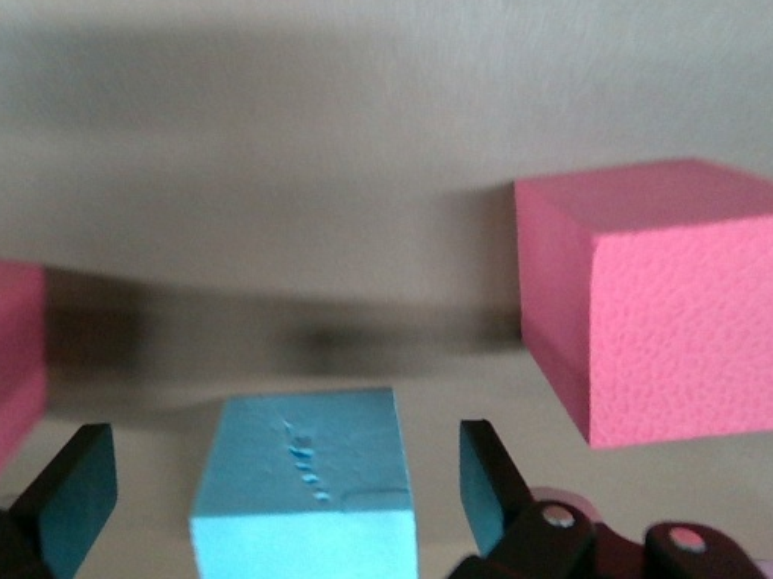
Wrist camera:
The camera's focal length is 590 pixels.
Q1. To list the light blue block near (304, 491) ahead of the small matte hot-pink foam cube near (665, 271) when naming things across the image from one edge to the other, which edge, right or left, do you begin at?
A1. Left

Q2. If you read the image row by row starting at the top edge, which of the light blue block near (304, 491) or the small matte hot-pink foam cube near (665, 271) comes up first?
A2. The small matte hot-pink foam cube

Q3. Using column numbers that increase to the right, is the column of the small matte hot-pink foam cube near (665, 271) the smaller number compared with the light blue block near (304, 491)?
A3. No

